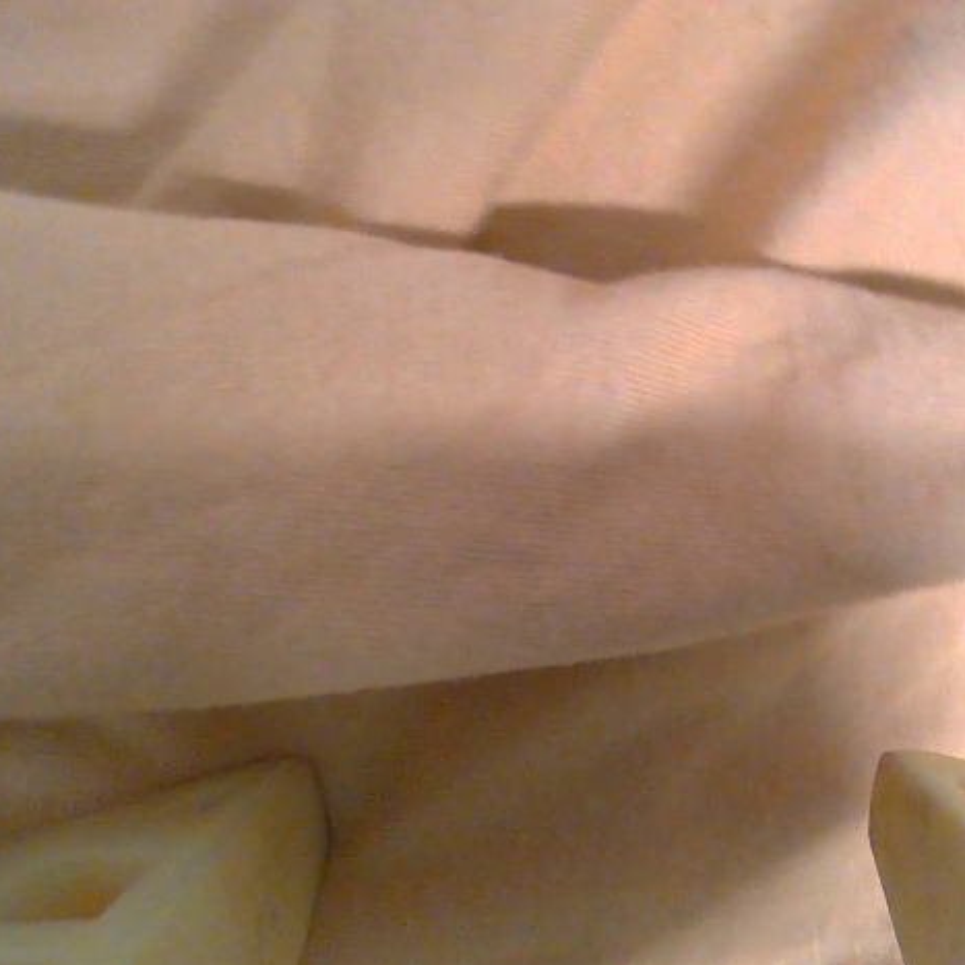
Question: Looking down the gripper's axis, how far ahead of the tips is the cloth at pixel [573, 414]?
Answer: Close to 1.0 cm.

